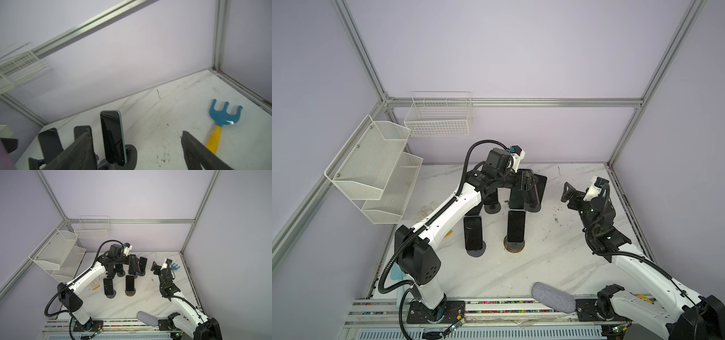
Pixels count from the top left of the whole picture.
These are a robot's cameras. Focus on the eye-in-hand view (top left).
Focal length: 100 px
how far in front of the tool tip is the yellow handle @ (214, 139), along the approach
Estimated 109 millimetres.
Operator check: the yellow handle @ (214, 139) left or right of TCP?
Right, judging by the image.
